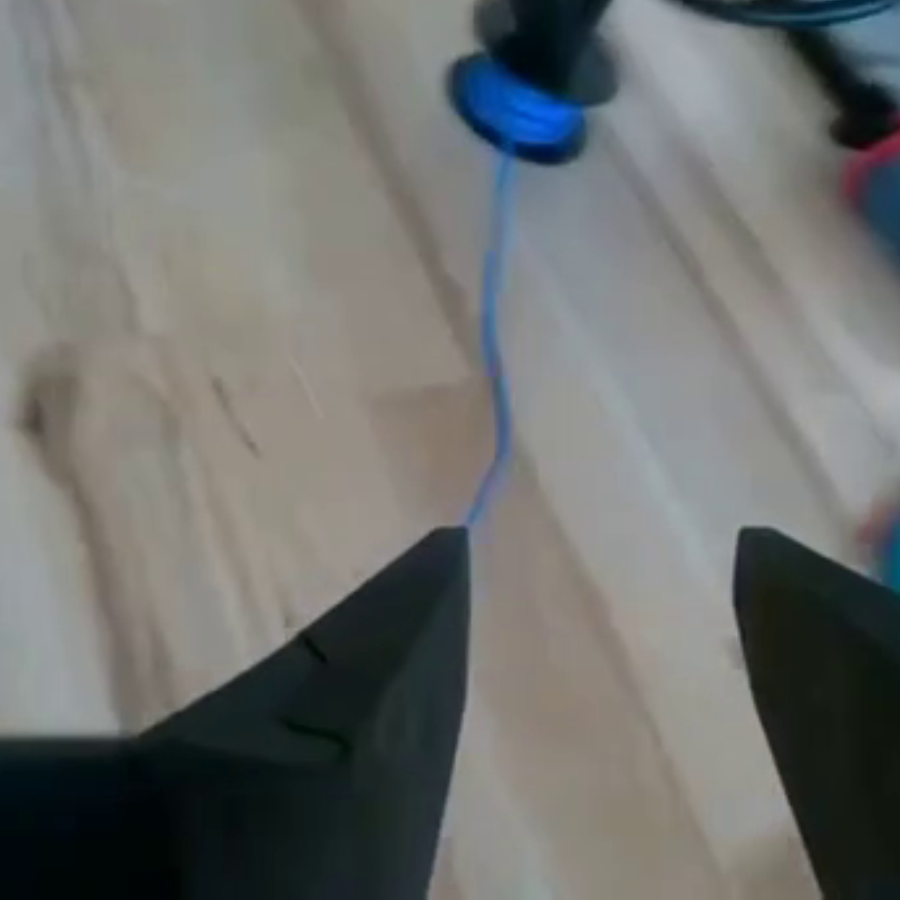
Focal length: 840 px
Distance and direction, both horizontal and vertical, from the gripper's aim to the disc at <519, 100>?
left by 18 mm, then up by 60 mm

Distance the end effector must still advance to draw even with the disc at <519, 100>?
273 mm

